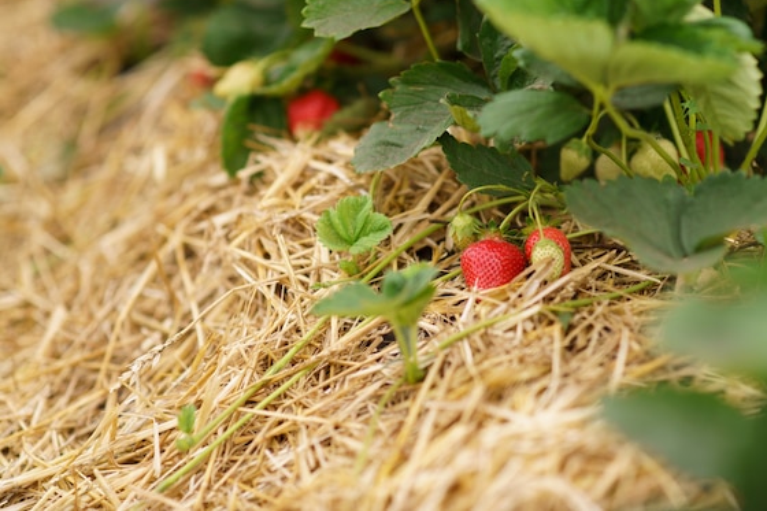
> What's the camera's distance to the unripe white strawberry at (654, 160)?
Approximately 24.8 in.
> distance from camera to the green strawberry leaf at (680, 215)?
Approximately 21.5 in.
> Could you figure out which of the red strawberry at (492, 263) and the point at (137, 266) is farther away?
The point at (137, 266).
> Now find how far the red strawberry at (492, 263) is from the unripe white strawberry at (654, 160).
Approximately 4.1 in.
